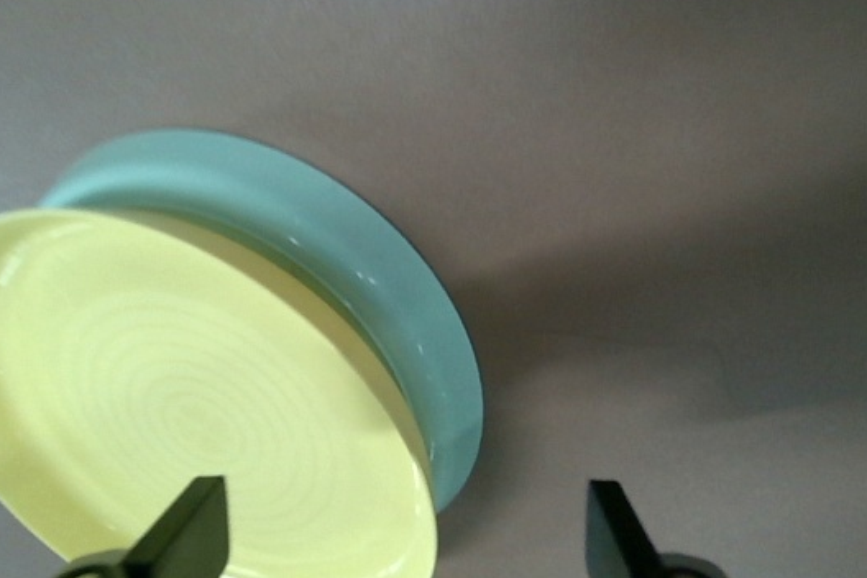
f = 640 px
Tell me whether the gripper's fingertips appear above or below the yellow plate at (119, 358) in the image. Below
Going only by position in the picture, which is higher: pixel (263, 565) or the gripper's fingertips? The gripper's fingertips
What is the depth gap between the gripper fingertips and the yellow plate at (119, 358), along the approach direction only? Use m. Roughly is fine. About 0.06 meters
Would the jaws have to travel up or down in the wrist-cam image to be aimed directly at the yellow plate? Up
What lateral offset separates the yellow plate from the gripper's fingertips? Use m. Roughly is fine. 0.11 meters to the left
